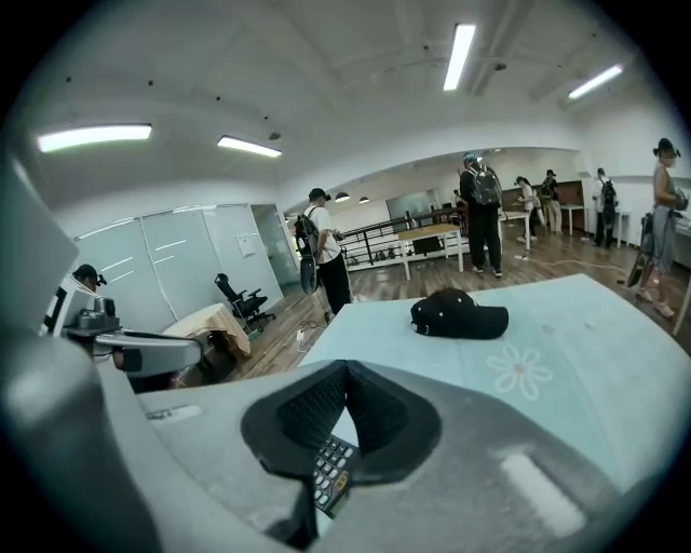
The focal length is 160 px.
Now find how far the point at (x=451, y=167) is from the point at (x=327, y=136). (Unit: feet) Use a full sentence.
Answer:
Taking depth into account, the point at (x=327, y=136) and the point at (x=451, y=167) are 14.7 ft apart.
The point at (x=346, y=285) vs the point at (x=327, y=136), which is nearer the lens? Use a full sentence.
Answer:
Weighing the point at (x=346, y=285) against the point at (x=327, y=136) for camera distance, the nearer is the point at (x=346, y=285).
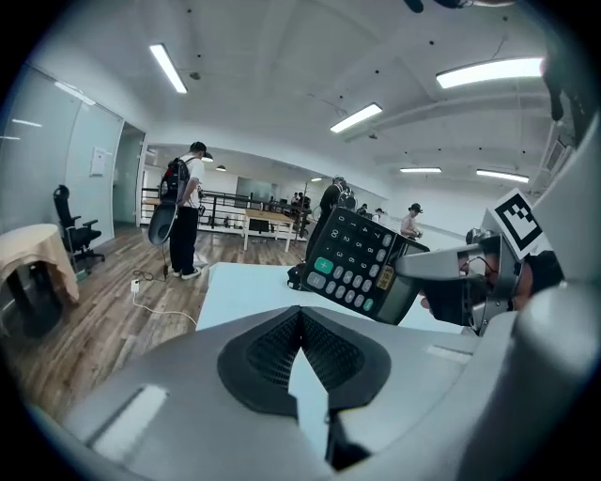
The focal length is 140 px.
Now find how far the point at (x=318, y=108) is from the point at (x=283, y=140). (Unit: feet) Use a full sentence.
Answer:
Taking depth into account, the point at (x=283, y=140) and the point at (x=318, y=108) are 3.9 ft apart.
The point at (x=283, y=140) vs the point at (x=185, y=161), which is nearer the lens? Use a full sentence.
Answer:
Weighing the point at (x=283, y=140) against the point at (x=185, y=161) for camera distance, the nearer is the point at (x=185, y=161).
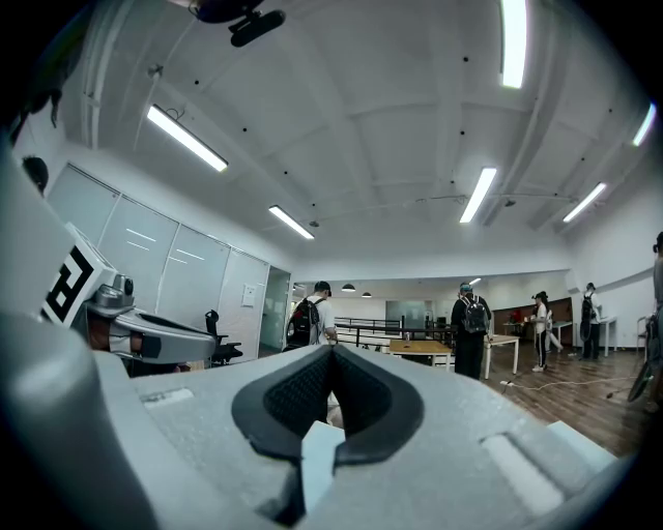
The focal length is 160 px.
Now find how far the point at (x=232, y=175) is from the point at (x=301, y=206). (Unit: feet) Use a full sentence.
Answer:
Taking depth into account, the point at (x=301, y=206) and the point at (x=232, y=175) are 5.2 ft apart.
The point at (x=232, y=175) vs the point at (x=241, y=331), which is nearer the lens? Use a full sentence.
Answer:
Weighing the point at (x=232, y=175) against the point at (x=241, y=331) for camera distance, the nearer is the point at (x=232, y=175).
